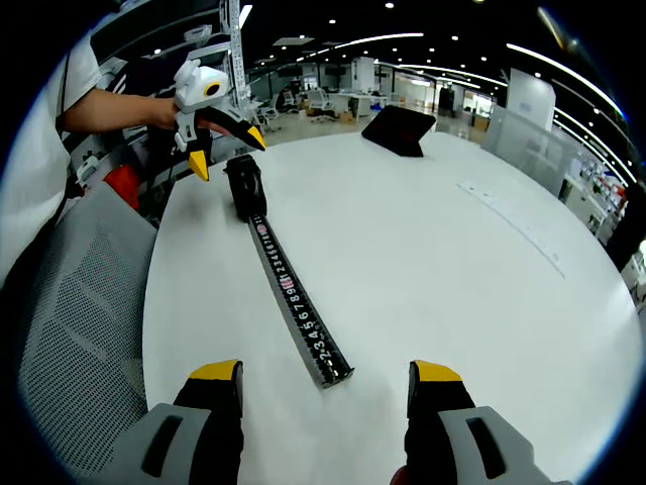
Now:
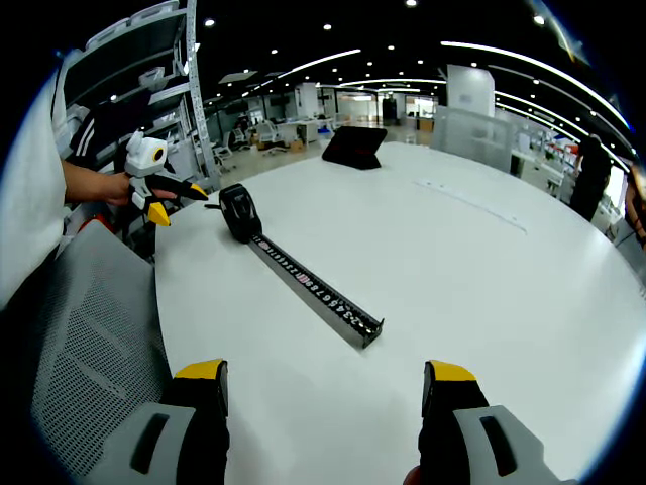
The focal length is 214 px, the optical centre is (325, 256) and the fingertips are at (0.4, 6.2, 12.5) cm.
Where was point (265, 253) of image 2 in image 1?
[260, 240]
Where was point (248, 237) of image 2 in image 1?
[249, 217]
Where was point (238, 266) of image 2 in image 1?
[232, 248]
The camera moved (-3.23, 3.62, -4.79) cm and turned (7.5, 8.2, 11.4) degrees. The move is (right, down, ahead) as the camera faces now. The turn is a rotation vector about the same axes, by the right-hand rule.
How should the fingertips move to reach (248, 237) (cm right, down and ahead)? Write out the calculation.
Match in image 1: (249, 217)
Lens distortion: small
Corrected for the turn = (249, 217) rotated by (-7.5, -8.2, -11.4) degrees = (210, 263)
Parallax in x = 210 − 248 = -38 px
Pixels from centre = 210 − 325 = -115 px
Depth = (focal length × move right − pixels from centre × move ahead) ÷ parallax = (214 × (-3.23) − (-115) × (-4.79)) ÷ (-38) = (-691.22 − 550.85) ÷ (-38) = -1242.07 ÷ (-38) = 32.7 cm
Right of the camera ≈ -12.3 cm
Down from the camera ≈ -2.9 cm
Offset = (right, down, depth) − fingertips = (-12.3, -2.9, 32.7) − (0.4, 6.2, 12.5) = (-12.7, -9.1, 20.2) cm
Would the fingertips close on that exact spot? no
